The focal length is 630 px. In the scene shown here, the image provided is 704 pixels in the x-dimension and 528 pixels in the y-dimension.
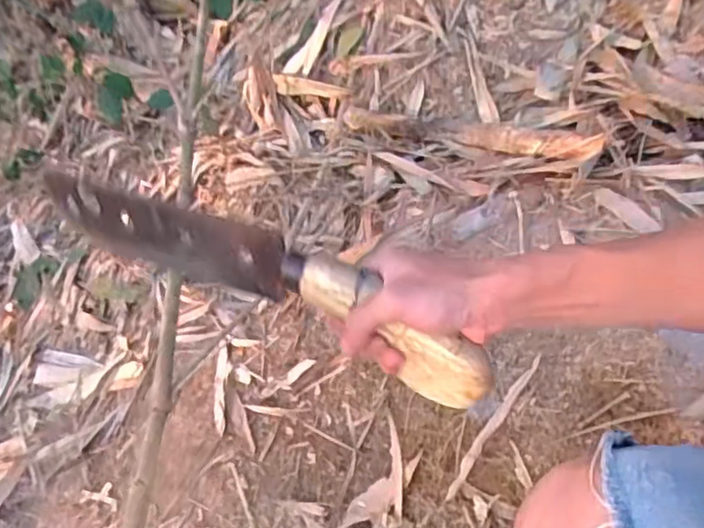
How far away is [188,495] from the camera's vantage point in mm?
953

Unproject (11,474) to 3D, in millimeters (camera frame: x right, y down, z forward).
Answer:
(-644, 397, 1201)

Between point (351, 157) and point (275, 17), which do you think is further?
point (275, 17)

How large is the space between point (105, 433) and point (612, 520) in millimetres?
1082

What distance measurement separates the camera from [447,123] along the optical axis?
42.97 inches

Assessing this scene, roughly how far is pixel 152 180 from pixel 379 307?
1.22 meters

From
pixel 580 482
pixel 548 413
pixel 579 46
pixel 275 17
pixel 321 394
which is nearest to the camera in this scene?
pixel 580 482

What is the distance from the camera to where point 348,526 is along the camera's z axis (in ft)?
2.62

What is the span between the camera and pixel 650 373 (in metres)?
0.69

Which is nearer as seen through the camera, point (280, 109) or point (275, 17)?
point (280, 109)

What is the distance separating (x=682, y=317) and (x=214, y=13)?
176.8 cm

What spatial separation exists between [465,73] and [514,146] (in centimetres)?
24.1

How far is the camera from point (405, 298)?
416mm

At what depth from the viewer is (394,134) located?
46.78 inches

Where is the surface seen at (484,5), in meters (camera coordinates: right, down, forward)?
(0.266, -0.517, 1.273)

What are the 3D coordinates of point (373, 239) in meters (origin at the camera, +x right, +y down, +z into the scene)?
(0.036, -0.040, 1.057)

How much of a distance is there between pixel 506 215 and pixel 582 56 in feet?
1.29

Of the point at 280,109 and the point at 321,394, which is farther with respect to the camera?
the point at 280,109

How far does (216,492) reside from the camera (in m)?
0.93

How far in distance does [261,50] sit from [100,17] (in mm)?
825

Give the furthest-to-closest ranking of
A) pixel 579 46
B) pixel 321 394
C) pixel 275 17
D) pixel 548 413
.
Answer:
pixel 275 17
pixel 579 46
pixel 321 394
pixel 548 413

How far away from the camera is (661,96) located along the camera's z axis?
953 mm

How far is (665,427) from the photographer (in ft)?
2.17
